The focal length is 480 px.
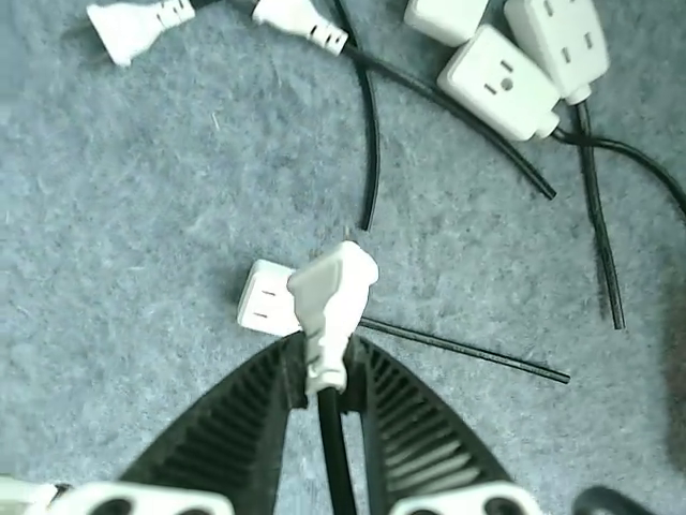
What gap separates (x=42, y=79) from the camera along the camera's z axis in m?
0.204

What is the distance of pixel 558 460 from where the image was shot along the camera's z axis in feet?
0.967

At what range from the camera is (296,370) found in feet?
0.372

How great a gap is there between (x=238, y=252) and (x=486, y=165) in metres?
0.130

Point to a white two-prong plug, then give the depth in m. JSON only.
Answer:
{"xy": [334, 281], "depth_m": 0.116}

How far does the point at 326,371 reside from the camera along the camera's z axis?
11.1 centimetres

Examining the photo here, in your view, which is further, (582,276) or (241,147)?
(582,276)

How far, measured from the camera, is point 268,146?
224 mm

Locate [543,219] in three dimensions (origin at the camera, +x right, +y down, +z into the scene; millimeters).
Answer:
(98, -20, 253)

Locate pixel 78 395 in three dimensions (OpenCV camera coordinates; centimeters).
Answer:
(-13.8, 6.8, 24.2)

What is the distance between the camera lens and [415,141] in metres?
0.232

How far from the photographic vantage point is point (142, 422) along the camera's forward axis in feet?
0.822

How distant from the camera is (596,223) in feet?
0.836

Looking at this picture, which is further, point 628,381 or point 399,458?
point 628,381

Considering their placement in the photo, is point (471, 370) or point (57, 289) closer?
point (57, 289)

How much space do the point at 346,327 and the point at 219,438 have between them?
3.9 cm

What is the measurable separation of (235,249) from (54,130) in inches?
3.61

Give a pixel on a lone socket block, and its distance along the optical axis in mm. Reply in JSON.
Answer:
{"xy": [259, 304], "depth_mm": 222}

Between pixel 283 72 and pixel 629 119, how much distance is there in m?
0.174
